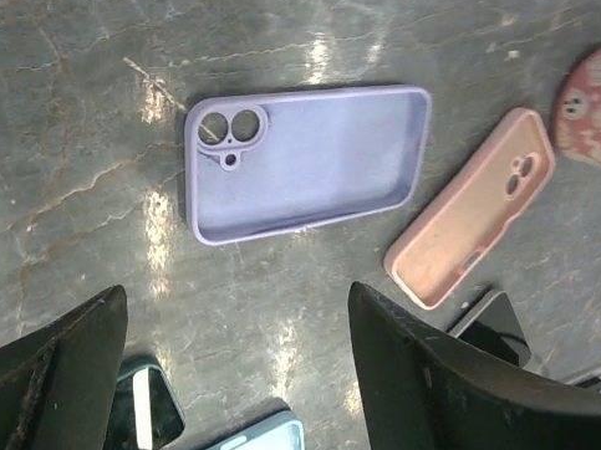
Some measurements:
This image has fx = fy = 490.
(1) In a top-bottom mirrored copy of this photo, which side shows the pink case located at (510, 168), left or right?
Solution: right
(2) To centre the pink case located at (510, 168) in the photo, should the pink case located at (510, 168) be slid left or right, as seen from the camera?
Solution: left
